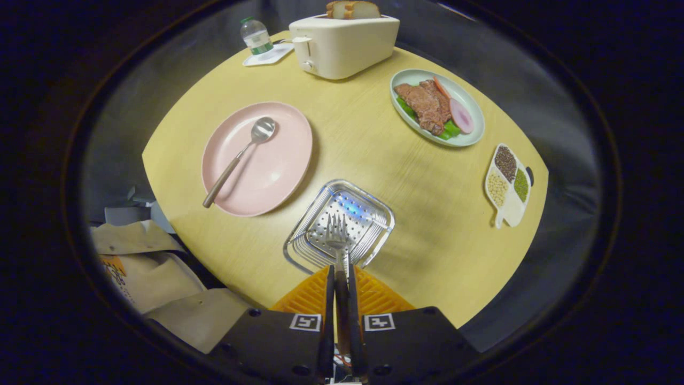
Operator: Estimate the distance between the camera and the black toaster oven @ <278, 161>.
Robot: I'd need a view that shows the black toaster oven, and this one doesn't.
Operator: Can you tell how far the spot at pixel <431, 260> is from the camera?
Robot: I'd say 25.4 centimetres.
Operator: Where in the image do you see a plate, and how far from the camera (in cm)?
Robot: <278, 166>, 25.7 centimetres
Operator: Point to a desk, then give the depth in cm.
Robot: <368, 139>, 26.4 centimetres
